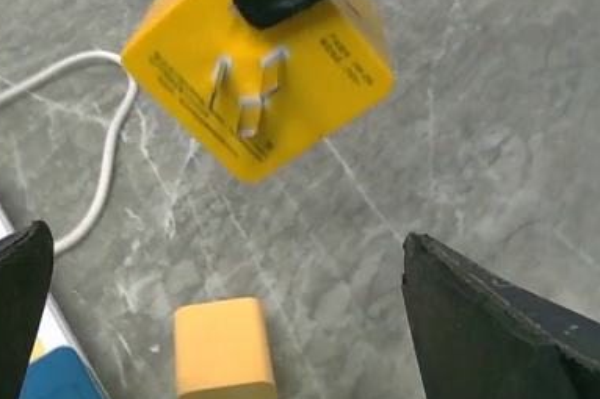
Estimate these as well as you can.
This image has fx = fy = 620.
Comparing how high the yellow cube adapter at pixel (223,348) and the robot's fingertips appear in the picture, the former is lower.
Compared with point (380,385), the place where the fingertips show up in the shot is higher.
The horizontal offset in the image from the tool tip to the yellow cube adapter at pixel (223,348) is 0.6 cm left.
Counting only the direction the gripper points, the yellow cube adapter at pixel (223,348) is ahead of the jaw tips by 2.8 cm.
